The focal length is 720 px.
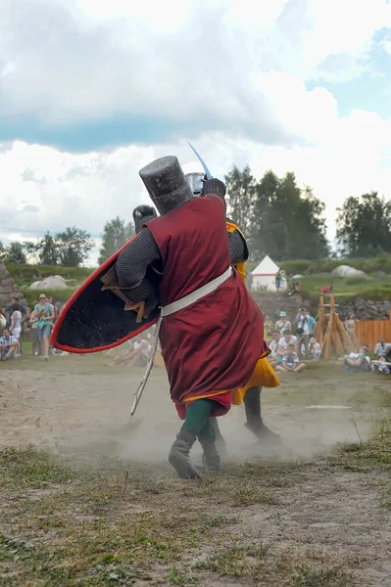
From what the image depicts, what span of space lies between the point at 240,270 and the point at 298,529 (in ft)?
7.83

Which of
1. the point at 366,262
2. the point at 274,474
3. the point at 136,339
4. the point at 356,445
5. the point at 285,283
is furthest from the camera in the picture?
the point at 366,262

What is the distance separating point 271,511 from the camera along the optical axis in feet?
11.3

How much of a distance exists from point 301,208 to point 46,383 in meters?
56.8

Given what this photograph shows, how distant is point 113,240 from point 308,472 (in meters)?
56.6

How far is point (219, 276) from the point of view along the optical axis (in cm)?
457

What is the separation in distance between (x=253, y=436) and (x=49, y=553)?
11.5 feet

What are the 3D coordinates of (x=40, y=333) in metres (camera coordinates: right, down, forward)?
(-3.20, 0.82, 14.95)

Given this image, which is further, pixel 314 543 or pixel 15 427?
pixel 15 427

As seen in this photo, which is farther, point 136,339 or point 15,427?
point 136,339

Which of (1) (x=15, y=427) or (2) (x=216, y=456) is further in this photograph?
(1) (x=15, y=427)

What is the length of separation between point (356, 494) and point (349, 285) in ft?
103

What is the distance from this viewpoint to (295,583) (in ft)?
7.82

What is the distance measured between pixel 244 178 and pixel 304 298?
135 feet

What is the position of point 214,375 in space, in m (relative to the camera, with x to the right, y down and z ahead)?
(0.12, 0.51, 4.48)

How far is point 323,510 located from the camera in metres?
3.47

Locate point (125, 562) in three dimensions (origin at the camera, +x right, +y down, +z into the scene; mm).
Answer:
(-254, 982, 2641)

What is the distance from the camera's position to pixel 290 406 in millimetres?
8055

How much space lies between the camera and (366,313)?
25.5 m

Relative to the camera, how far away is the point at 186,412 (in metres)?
4.54

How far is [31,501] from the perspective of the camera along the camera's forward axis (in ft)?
12.0

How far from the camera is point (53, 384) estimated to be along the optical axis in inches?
370

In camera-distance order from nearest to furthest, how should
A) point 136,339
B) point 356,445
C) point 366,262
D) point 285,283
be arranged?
point 356,445 < point 136,339 < point 285,283 < point 366,262
